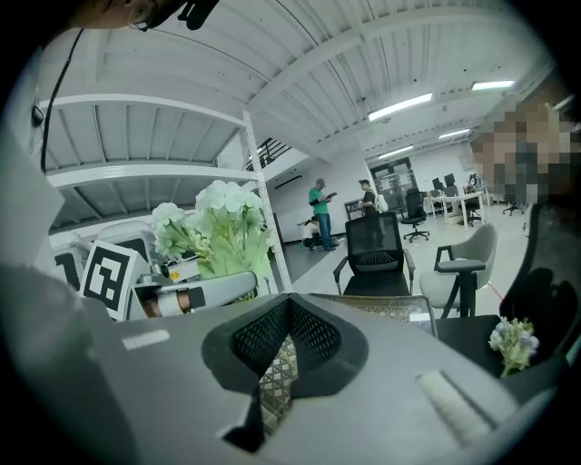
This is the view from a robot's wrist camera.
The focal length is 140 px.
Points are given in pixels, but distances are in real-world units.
Q: Point column 300, row 178 is how far from point column 357, row 237?
A: around 3.83 m
Q: When you look at this photo, can you tell me which of the two, point column 320, row 290 or point column 384, row 163, is positioned farther away from the camera that took it?
A: point column 384, row 163
Q: Tell me if point column 357, row 237 is nearer to the camera than 0.88 m. Write 1 for yes and 0 for no.
A: 0
